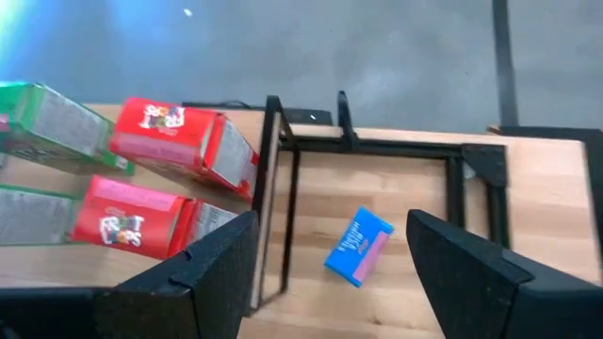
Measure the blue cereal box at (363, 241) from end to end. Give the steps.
True size ~ 6.9 cm
Edge pixels: (342, 275), (379, 217)
Size in the image = sqrt((379 - 342)**2 + (275 - 217)**2) = 69 px
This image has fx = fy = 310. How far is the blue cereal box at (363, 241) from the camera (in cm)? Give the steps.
Depth = focal length * true size / size in the image = 310 * 6.9 / 69 = 31.0 cm
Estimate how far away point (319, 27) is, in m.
1.546
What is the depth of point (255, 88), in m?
1.482
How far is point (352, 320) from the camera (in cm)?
40.2
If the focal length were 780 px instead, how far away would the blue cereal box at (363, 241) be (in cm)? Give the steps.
Depth = focal length * true size / size in the image = 780 * 6.9 / 69 = 78.0 cm
